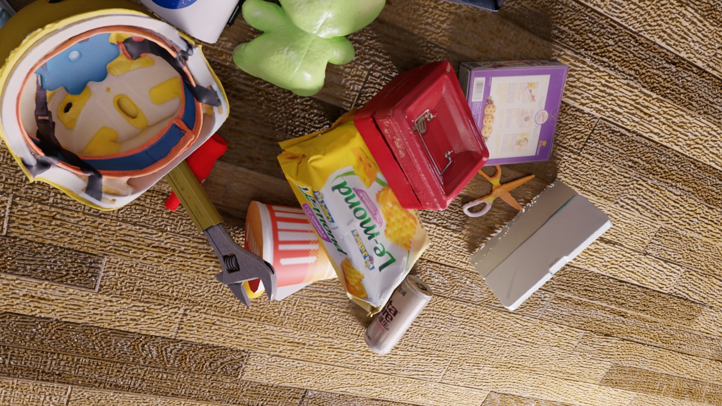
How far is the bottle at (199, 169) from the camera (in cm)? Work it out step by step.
Endpoints: (225, 140), (164, 203)
True size ≈ 11.5 cm
Size in pixels = √((225 - 164)² + (203 - 140)²) = 88 px
Focal length ≈ 520 px
Depth = focal length · true size / size in pixels = 520 · 11.5 / 88 = 68.0 cm
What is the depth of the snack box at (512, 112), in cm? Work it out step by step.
Endpoints: (458, 78), (566, 78)
True size ≈ 15.4 cm
Size in pixels = 566 - 458 = 108 px
Depth = focal length · true size / size in pixels = 520 · 15.4 / 108 = 74.1 cm
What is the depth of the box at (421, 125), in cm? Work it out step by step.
Endpoints: (392, 79), (459, 194)
True size ≈ 17.1 cm
Size in pixels = √((459 - 392)² + (194 - 79)²) = 133 px
Depth = focal length · true size / size in pixels = 520 · 17.1 / 133 = 66.9 cm
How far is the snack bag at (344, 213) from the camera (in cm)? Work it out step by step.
Endpoints: (286, 140), (376, 312)
True size ≈ 25.5 cm
Size in pixels = √((376 - 286)² + (312 - 140)²) = 194 px
Depth = focal length · true size / size in pixels = 520 · 25.5 / 194 = 68.4 cm
